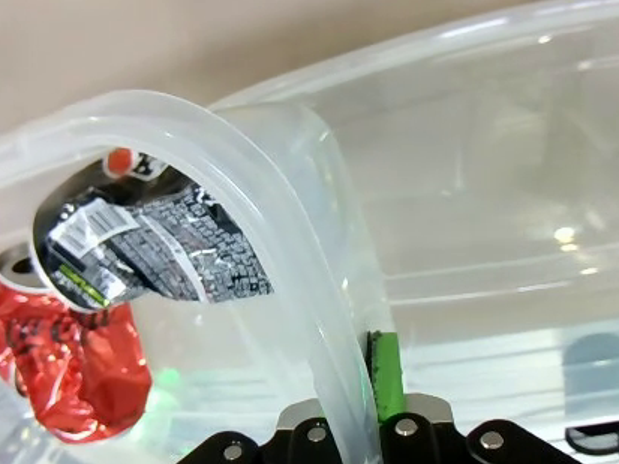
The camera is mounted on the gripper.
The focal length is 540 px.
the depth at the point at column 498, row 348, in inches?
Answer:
14.5 in
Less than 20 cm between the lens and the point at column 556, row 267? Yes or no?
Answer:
no
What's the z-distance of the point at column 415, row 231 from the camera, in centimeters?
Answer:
34.3 cm
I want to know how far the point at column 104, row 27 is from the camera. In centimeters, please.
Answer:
33.8 cm
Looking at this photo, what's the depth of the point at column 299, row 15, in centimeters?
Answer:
29.7 cm
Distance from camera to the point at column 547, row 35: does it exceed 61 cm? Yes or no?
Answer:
no
